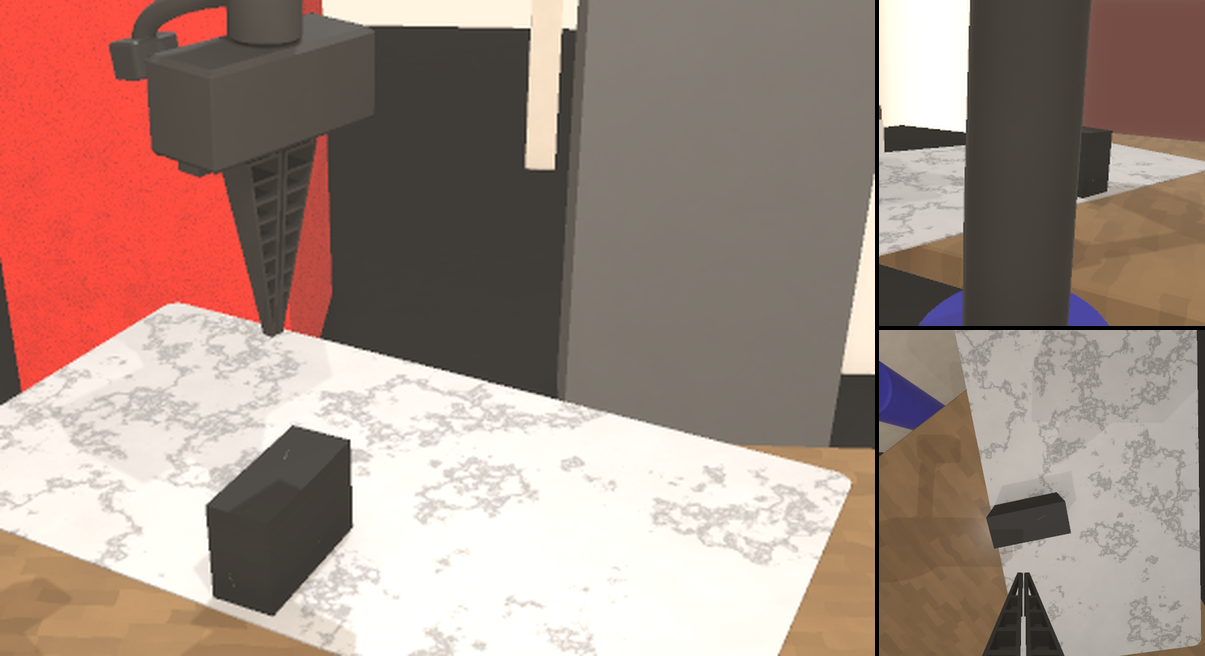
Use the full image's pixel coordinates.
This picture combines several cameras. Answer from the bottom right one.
<question>What planar nudge makes the fingers point straight at the block near [1027, 520] (millimeters)? No need to be exact. Write numbers in words.</question>
<answer>Six millimetres right, eleven millimetres up.</answer>
<question>Robot self-check: advance 200 millimetres in gripper direction; still short of the block near [1027, 520]?</question>
<answer>No.</answer>
